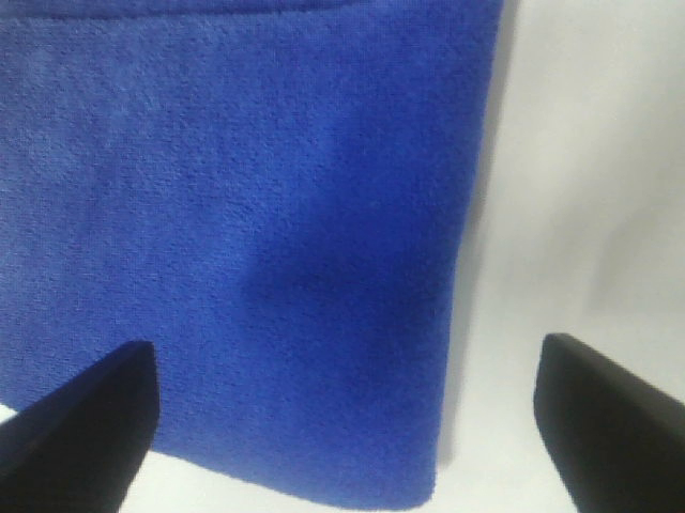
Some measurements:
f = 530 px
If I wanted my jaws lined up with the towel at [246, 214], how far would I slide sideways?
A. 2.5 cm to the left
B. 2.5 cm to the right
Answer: A
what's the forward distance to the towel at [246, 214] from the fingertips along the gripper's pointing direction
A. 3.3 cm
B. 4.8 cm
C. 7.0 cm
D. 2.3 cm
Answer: A
